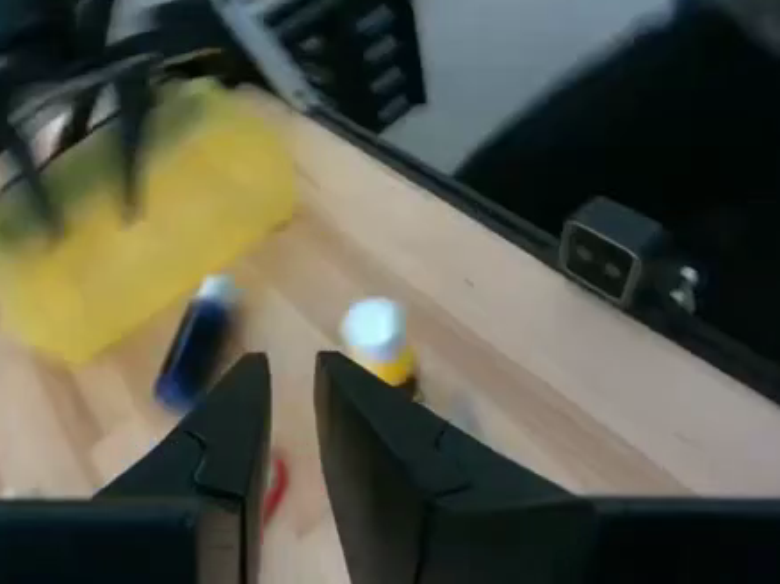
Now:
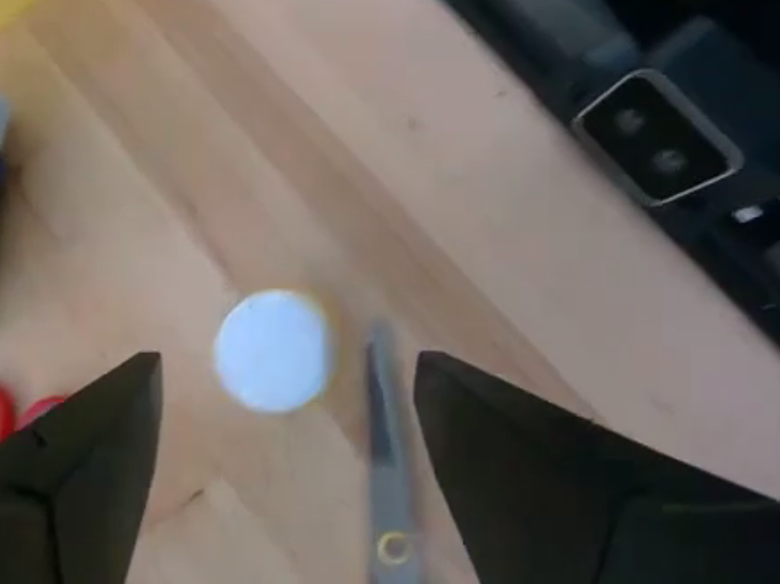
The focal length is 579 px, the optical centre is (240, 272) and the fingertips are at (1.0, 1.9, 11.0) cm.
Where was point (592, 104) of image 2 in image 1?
[564, 250]
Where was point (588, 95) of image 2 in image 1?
[561, 246]
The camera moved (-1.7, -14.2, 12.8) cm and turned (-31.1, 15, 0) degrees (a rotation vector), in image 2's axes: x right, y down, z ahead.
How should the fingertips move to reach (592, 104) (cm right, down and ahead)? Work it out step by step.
Same point in image 1: (564, 250)
Lens distortion: small
Without the rotation = (564, 250) rotated by (31.1, -15, 0) degrees = (423, -85)
Parallax in y = -85 - 104 = -189 px
Pixels from centre = -85 - 272 = -357 px
Depth = (focal length * move down - pixels from centre * move ahead) / parallax = (579 * (-14.2) - (-357) * 12.8) / (-189) = (-8221.8 - (-4569.6)) / (-189) = -3652.2 / (-189) = 19.3 cm
Right of the camera: about 11.9 cm
Down from the camera: about -5.7 cm
Offset = (right, down, depth) - fingertips = (11.9, -5.7, 19.3) - (1.0, 1.9, 11.0) = (10.9, -7.6, 8.3) cm
Between the fingers? no
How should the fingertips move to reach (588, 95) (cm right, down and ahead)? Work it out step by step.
Same point in image 1: (561, 246)
Lens distortion: small
Without the rotation = (561, 246) rotated by (31.1, -15, 0) degrees = (421, -91)
Parallax in y = -91 - 95 = -186 px
Pixels from centre = -91 - 272 = -363 px
Depth = (focal length * move down - pixels from centre * move ahead) / parallax = (579 * (-14.2) - (-363) * 12.8) / (-186) = (-8221.8 - (-4646.4)) / (-186) = -3575.4 / (-186) = 19.2 cm
Right of the camera: about 11.7 cm
Down from the camera: about -6.0 cm
Offset = (right, down, depth) - fingertips = (11.7, -6.0, 19.2) - (1.0, 1.9, 11.0) = (10.7, -7.9, 8.2) cm
Between the fingers? no
